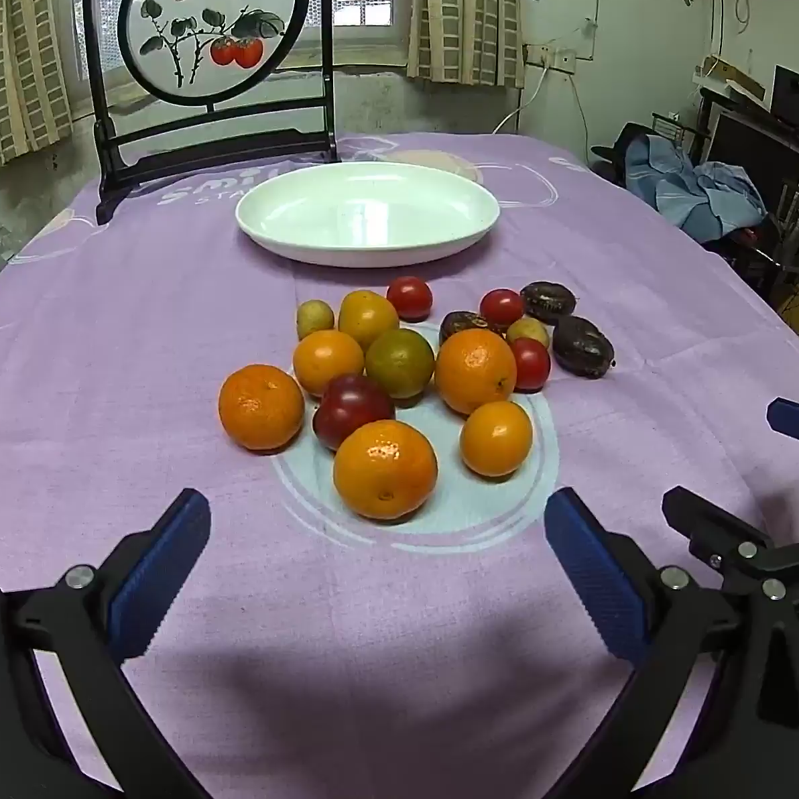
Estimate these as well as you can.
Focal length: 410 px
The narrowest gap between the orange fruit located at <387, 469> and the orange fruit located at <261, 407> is 37 mm.
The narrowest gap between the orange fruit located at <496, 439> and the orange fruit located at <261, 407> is 77 mm.
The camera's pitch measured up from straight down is 42°.
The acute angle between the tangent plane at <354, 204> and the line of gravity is 86°.
